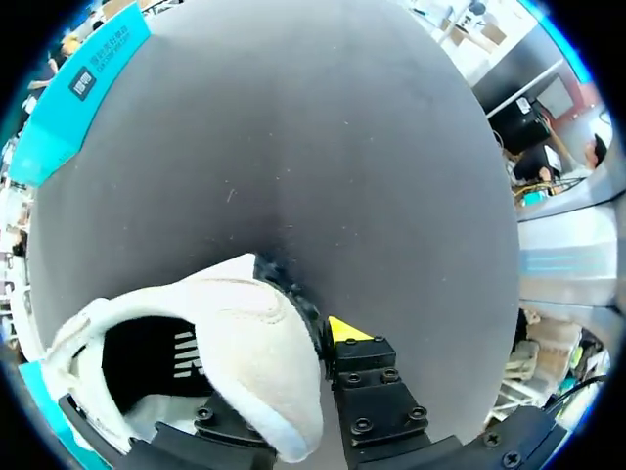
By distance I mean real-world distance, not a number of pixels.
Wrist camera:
Going straight from pixel 424,175 to pixel 162,274 covers 25cm.
The distance from the camera to pixel 424,175 is 17cm.
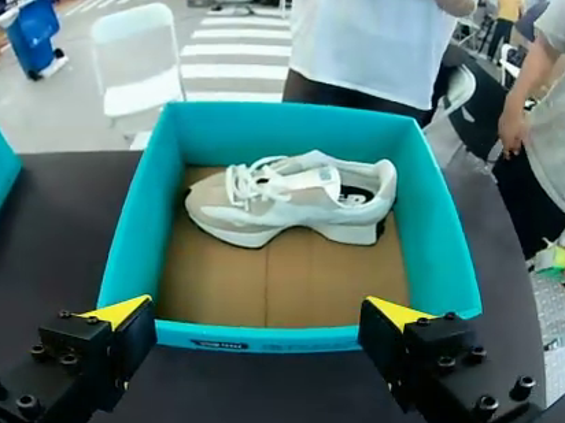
Going straight from pixel 350,411 to the beige shoe at 295,196 covers 28cm.
The distance from the camera to pixel 51,249 is 36cm.
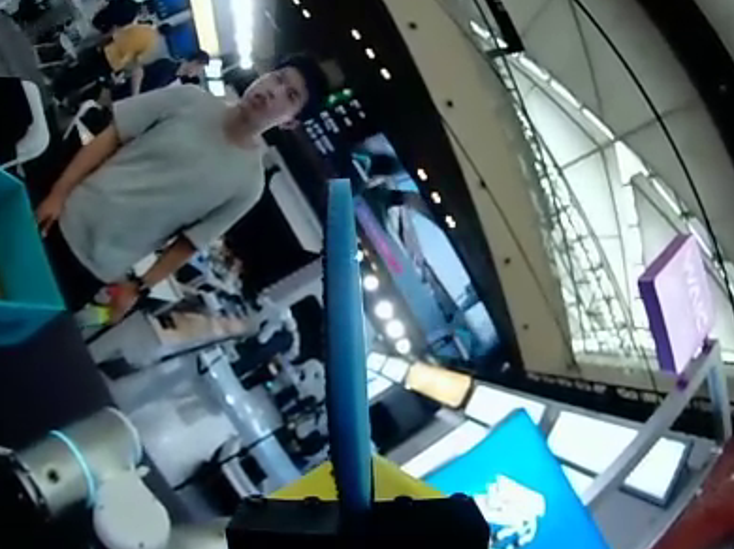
Going straight from pixel 648,457 to pixel 407,158 covers 567cm.
The distance from the camera to pixel 463,474 is 124cm.
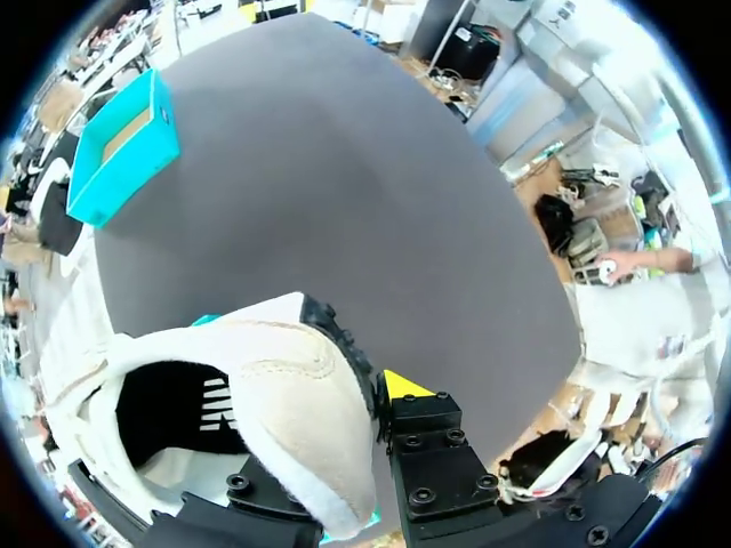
Going straight from pixel 308,266 to pixel 390,230 covers 16cm.
The distance from the camera to pixel 390,230 is 42cm.
